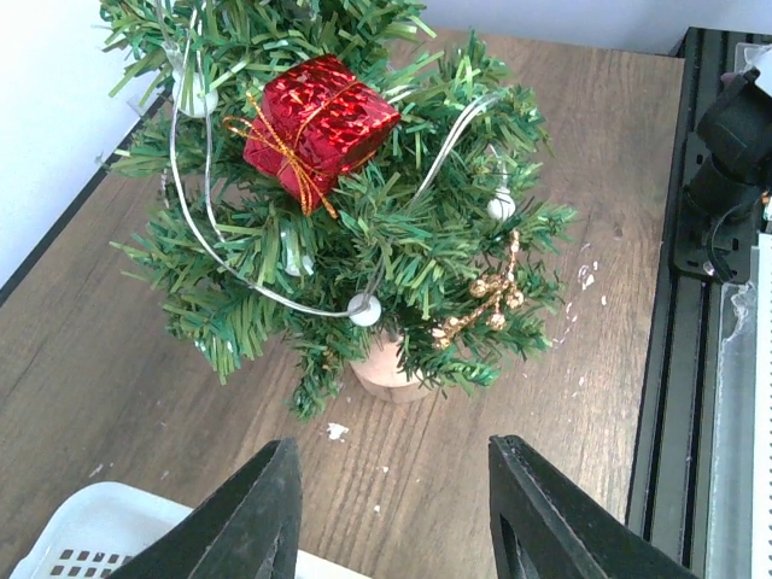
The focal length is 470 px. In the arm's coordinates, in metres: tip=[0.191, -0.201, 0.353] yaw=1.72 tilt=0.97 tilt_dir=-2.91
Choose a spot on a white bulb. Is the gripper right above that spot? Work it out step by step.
White bulb: at (366, 319)
Spot straight below the gripper: (444, 541)
Offset right in the picture ≈ -0.023 m
Offset up in the picture ≈ 0.078 m
Picture right, in the arm's axes = (cos(yaw), sin(yaw)) = (cos(1.72), sin(1.72)) = (-0.149, 0.989)
Picture up, in the arm's axes = (-sin(yaw), cos(yaw)) = (-0.989, -0.149)
Move = offset right × picture right + offset up × picture up = -0.023 × (-0.149, 0.989) + 0.078 × (-0.989, -0.149) = (-0.074, -0.034) m
Target = tip + move = (0.191, -0.201) + (-0.074, -0.034) = (0.117, -0.235) m
Length of the move = √((-0.074)² + (-0.034)²) = 0.081 m
Lined up (within 0.02 m)? 0.081 ≥ 0.02, so no
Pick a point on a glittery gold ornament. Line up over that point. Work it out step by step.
Glittery gold ornament: at (499, 286)
Spot straight below the gripper: (444, 541)
Offset right in the picture ≈ 0.040 m
Offset up in the picture ≈ 0.102 m
Picture right, in the arm's axes = (cos(yaw), sin(yaw)) = (cos(1.72), sin(1.72)) = (-0.149, 0.989)
Picture up, in the arm's axes = (-sin(yaw), cos(yaw)) = (-0.989, -0.149)
Move = offset right × picture right + offset up × picture up = 0.040 × (-0.149, 0.989) + 0.102 × (-0.989, -0.149) = (-0.107, 0.024) m
Target = tip + move = (0.191, -0.201) + (-0.107, 0.024) = (0.084, -0.177) m
Length of the move = √((-0.107)² + 0.024²) = 0.110 m
Lined up before moving (within 0.02 m)? 0.110 ≥ 0.02, so no
